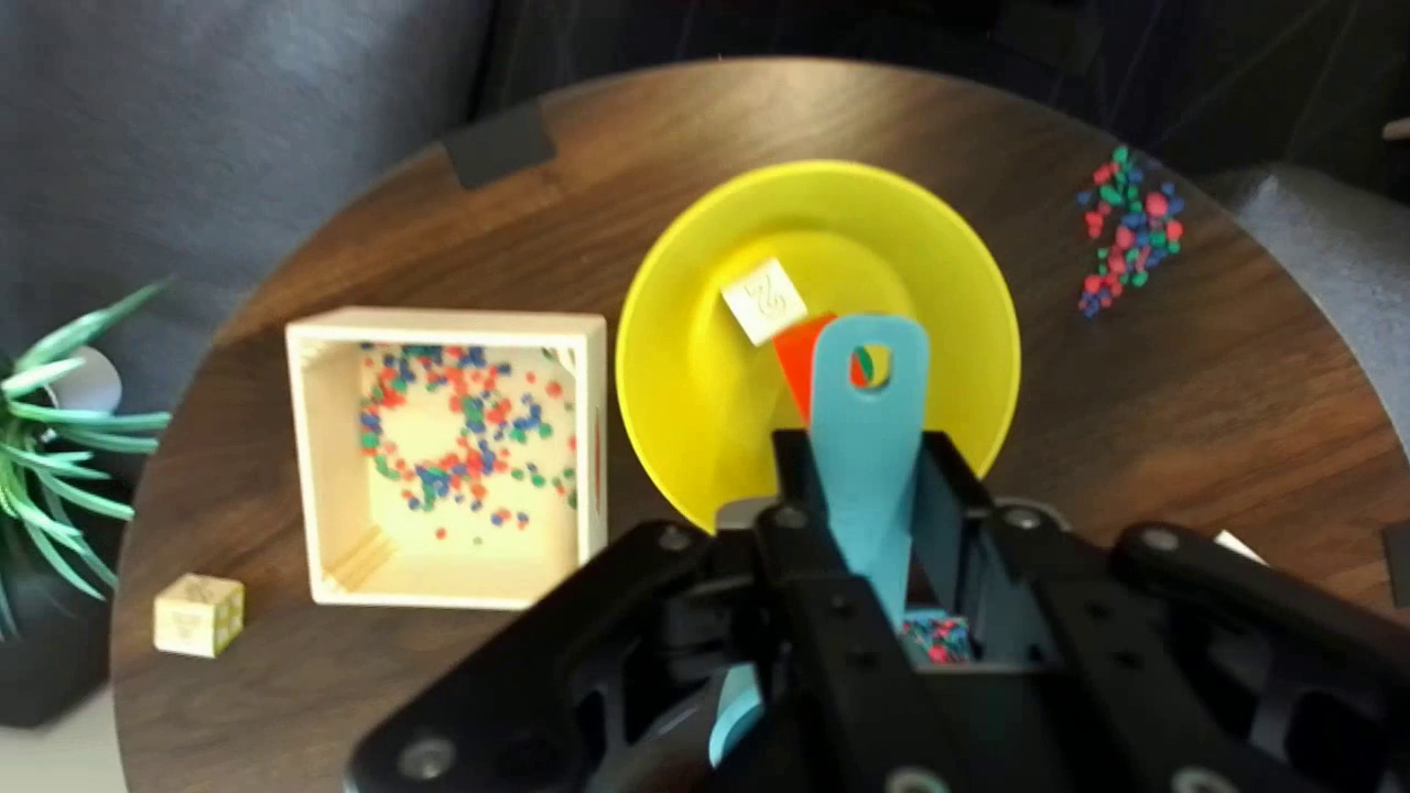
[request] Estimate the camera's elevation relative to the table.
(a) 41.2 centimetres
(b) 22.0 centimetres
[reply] (a) 41.2 centimetres
